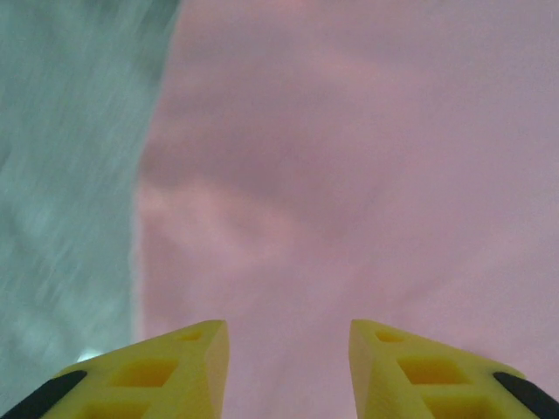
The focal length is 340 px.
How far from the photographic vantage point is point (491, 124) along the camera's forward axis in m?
0.197

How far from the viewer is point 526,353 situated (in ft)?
0.640

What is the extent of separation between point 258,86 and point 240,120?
2.0 cm

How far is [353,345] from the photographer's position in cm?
8.9

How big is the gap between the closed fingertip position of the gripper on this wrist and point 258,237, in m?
0.084

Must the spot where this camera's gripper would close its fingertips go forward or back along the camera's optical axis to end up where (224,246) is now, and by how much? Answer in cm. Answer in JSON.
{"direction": "forward", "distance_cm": 7.8}

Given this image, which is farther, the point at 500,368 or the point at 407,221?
the point at 407,221

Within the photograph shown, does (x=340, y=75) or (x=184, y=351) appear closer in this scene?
(x=184, y=351)

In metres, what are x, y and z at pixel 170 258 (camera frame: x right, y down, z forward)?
(-0.055, 0.024, 0.166)

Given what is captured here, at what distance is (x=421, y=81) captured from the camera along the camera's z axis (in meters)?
0.191

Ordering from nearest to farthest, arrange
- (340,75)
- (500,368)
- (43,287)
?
1. (500,368)
2. (43,287)
3. (340,75)

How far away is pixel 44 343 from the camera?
0.156 metres

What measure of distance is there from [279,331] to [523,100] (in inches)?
7.65

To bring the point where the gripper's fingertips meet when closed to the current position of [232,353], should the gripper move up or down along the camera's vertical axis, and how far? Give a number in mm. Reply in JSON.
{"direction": "down", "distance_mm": 37}

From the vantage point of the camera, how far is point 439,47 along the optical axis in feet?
0.633

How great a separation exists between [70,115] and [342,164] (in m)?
0.135

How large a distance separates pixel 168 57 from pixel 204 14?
29 millimetres

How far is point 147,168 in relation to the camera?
0.165 m

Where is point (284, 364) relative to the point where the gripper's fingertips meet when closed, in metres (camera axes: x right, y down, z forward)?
(-0.001, 0.044, 0.081)

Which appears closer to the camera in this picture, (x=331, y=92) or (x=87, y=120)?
(x=87, y=120)

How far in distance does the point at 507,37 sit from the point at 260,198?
17.6cm

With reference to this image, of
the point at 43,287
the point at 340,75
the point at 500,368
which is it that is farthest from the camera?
the point at 340,75

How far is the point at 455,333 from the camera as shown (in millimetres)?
190

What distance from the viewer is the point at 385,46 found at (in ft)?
0.616

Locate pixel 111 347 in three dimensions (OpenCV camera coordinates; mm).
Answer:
(-82, 65, 161)

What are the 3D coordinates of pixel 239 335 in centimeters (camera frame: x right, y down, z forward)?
(-2.2, 6.3, 17.1)
